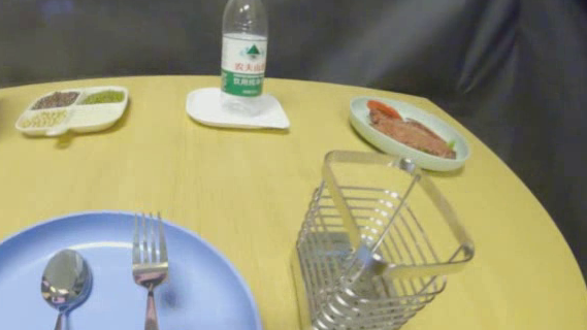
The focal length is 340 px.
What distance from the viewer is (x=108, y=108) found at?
16.57 inches

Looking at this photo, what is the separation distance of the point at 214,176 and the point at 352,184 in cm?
15.7

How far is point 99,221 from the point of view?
0.720 ft

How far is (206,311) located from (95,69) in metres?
0.665

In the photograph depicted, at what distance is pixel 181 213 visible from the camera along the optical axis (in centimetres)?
28.6

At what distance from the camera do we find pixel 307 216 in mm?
238

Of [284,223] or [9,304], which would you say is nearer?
[9,304]

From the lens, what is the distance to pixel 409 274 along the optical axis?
150 mm

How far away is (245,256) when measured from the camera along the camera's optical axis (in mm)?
259

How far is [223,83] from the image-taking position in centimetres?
46.9

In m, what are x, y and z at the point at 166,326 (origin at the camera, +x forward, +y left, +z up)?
(0.179, 0.073, -0.117)

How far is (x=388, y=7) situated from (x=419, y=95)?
0.263 meters

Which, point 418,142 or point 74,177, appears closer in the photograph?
point 74,177

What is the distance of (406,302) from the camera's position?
18.8 cm

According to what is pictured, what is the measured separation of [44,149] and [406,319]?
1.420 feet

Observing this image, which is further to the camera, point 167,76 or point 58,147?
point 167,76

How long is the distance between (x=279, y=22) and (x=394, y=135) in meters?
0.394

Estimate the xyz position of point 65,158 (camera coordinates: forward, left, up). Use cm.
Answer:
(32.6, 25.8, 1.7)

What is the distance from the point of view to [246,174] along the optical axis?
361 millimetres

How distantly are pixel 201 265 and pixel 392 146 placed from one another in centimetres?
31.8

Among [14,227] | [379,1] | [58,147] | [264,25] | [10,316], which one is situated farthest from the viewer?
[379,1]

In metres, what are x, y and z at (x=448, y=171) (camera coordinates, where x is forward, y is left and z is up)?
(0.473, -0.240, -0.001)

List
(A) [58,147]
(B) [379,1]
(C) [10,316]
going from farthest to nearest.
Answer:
(B) [379,1] → (A) [58,147] → (C) [10,316]
